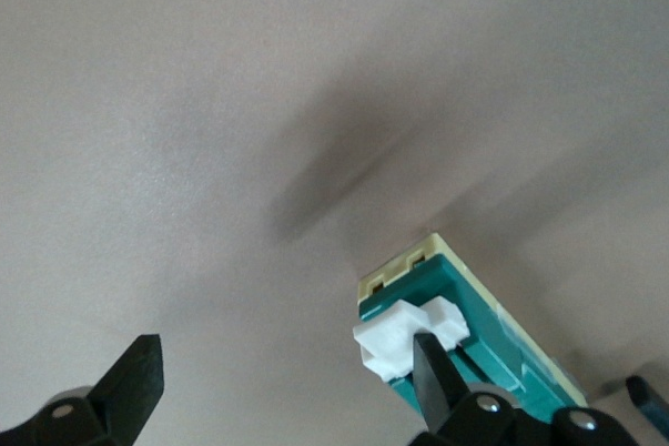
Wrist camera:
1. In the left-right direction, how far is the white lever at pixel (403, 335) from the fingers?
1.6 in to the right.
